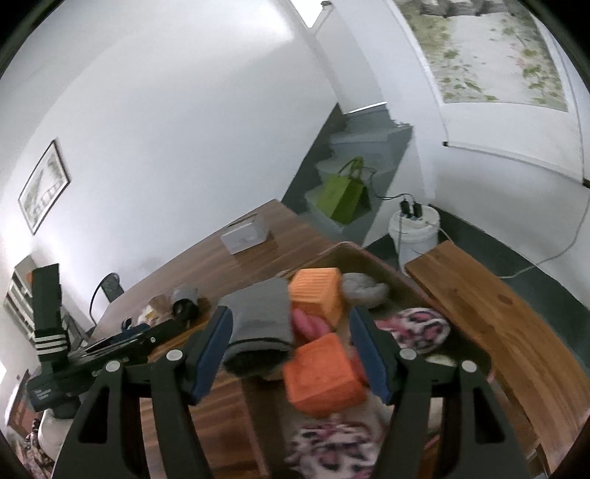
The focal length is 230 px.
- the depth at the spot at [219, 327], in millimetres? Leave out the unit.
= 98
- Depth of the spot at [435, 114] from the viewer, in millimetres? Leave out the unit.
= 790
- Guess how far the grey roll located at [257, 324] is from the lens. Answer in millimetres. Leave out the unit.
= 190
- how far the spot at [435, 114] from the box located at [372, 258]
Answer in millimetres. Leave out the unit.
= 1070
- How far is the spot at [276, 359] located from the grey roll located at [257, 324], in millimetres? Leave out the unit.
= 35
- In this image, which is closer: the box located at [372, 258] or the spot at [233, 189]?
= box located at [372, 258]
